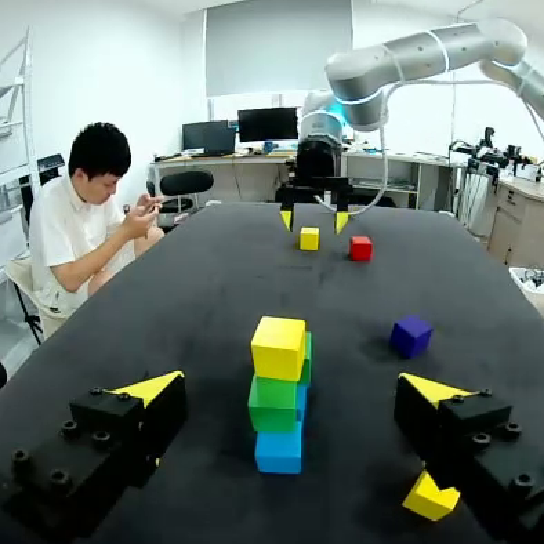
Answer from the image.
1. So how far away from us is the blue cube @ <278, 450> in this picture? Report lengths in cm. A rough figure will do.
approximately 17 cm
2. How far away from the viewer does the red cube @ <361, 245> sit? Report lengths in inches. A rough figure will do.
approximately 18 in
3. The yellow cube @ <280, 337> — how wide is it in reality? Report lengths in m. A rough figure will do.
approximately 0.03 m
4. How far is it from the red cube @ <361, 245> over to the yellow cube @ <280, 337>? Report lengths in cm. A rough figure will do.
approximately 32 cm
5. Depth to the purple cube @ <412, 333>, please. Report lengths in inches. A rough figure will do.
approximately 10 in
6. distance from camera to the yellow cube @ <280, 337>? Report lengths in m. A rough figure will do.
approximately 0.18 m
